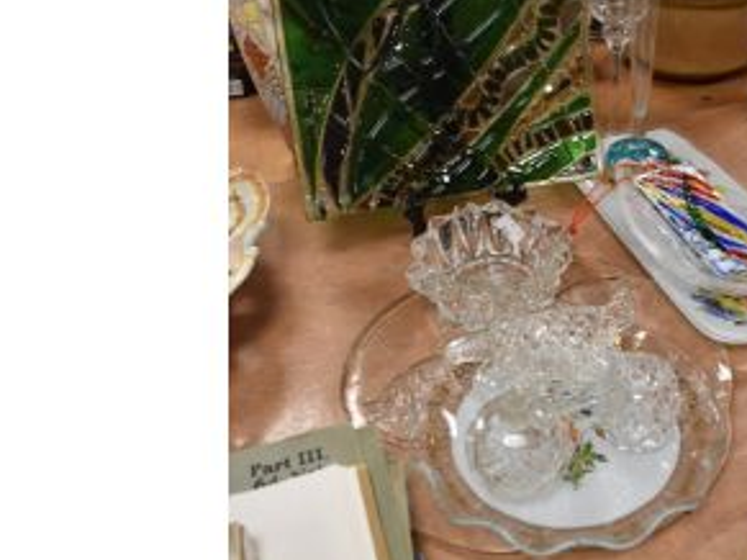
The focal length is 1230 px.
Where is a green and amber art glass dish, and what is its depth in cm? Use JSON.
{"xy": [429, 47], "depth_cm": 113.9}
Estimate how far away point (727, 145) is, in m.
1.336
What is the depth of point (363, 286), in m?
1.115
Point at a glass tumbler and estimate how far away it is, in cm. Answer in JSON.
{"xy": [625, 26], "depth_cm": 133.0}
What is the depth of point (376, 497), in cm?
88.6
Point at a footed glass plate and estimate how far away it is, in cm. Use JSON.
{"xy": [568, 515], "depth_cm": 88.8}
